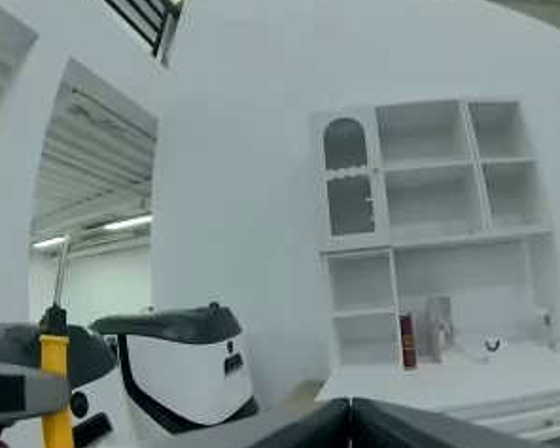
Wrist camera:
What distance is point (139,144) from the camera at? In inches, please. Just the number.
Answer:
115.1
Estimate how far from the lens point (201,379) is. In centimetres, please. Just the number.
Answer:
94.8
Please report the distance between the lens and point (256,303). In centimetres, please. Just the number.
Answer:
153.3
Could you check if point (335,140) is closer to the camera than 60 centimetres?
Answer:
No
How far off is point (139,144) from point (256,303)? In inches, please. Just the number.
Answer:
90.3
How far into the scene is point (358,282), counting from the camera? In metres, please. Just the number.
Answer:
1.343
